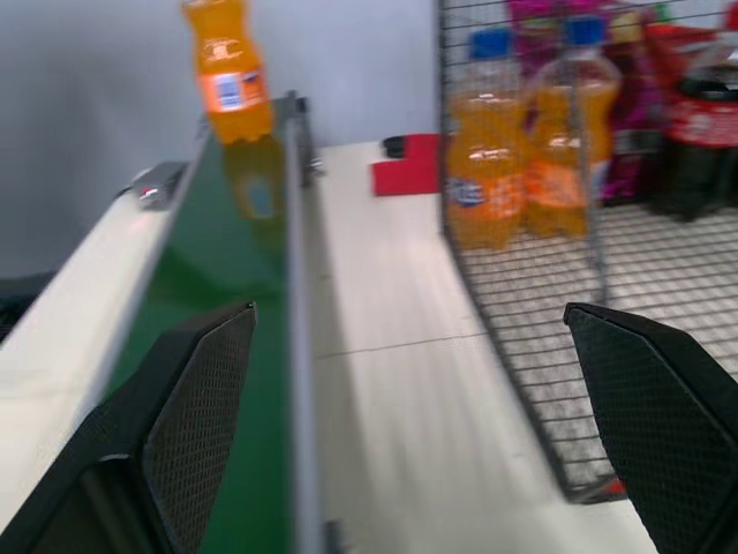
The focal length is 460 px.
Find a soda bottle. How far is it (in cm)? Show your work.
Position in the image: (582, 77)
Edges: (534, 124), (608, 128)
Span in pixels = sqrt((608 - 534)**2 + (128 - 124)**2) = 74 px
Actual span ~ 5.4 cm
Distance = focal length * actual span / span in pixels = 460 * 5.4 / 74 = 33.6 cm
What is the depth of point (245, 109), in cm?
44.6
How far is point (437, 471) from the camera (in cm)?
22.7
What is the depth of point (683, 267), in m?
0.33
